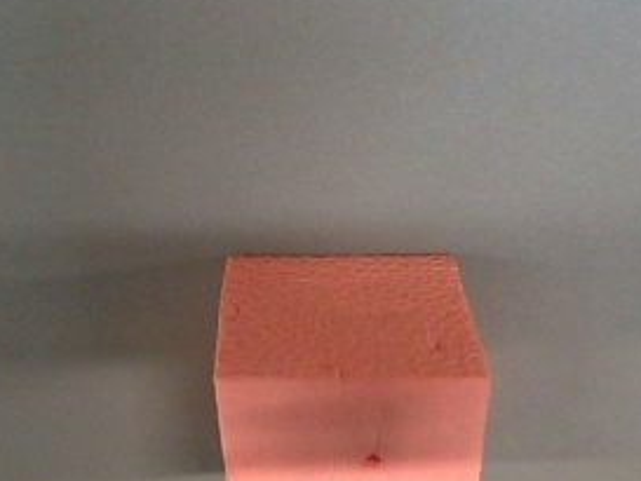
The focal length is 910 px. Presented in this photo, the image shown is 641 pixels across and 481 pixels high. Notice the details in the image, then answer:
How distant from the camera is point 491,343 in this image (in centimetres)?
25.2

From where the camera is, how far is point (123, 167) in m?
0.231

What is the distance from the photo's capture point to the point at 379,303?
0.711 feet

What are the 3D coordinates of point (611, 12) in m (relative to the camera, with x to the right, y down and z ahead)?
(0.070, -0.055, 0.215)

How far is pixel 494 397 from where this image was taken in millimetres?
259

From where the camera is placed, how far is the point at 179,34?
21.8 cm

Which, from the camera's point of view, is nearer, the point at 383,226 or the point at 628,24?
the point at 628,24

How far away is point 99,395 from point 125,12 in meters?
0.107

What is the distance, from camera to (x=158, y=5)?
0.215 meters

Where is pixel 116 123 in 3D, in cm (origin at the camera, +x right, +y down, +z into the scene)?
(-5.0, -2.9, 22.7)

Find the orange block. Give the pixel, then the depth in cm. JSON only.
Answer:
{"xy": [353, 423], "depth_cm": 19.0}

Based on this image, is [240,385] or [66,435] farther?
[66,435]

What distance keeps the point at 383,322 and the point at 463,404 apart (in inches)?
1.18

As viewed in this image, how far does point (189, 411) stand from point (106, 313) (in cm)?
3.8

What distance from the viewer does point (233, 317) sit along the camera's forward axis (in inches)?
8.36

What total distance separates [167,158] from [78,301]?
0.158 ft

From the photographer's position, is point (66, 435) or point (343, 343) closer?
point (343, 343)

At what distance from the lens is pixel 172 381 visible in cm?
25.6
